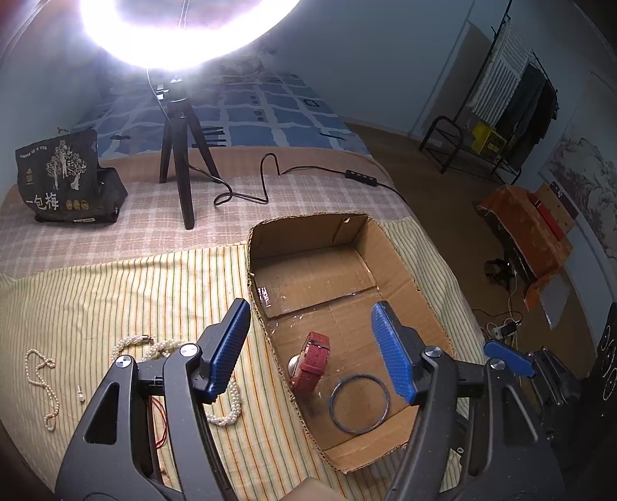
Distance, the point at x=341, y=281 to the black tripod seen at x=181, y=154? 267 mm
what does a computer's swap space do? Uses disk as overflow for RAM
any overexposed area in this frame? Yes, the lamp at the top of the frame is blown out to white.
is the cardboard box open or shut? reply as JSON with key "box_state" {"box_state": "open"}
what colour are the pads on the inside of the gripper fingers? The gripper pads are blue.
Depth to the open cardboard box seen at x=401, y=266, please. 275 mm
What's the depth to the black tripod seen at x=181, y=154? 263 mm
